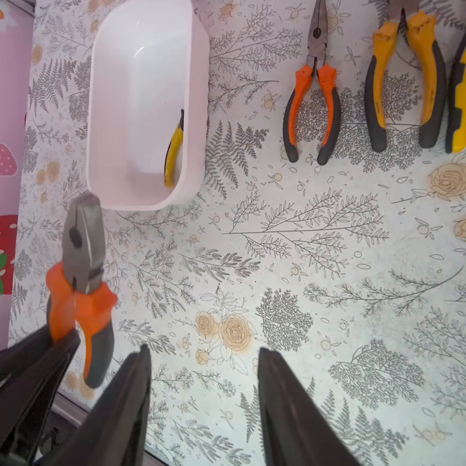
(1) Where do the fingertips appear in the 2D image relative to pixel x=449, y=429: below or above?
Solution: above
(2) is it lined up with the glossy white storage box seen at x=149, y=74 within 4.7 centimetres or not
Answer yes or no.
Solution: no
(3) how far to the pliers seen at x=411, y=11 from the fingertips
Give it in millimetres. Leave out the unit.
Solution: 322
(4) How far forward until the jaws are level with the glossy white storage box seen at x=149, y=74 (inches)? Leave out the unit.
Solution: 15.6
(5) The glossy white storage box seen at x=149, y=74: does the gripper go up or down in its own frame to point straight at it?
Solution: up
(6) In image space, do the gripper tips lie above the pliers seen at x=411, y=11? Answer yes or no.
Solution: no
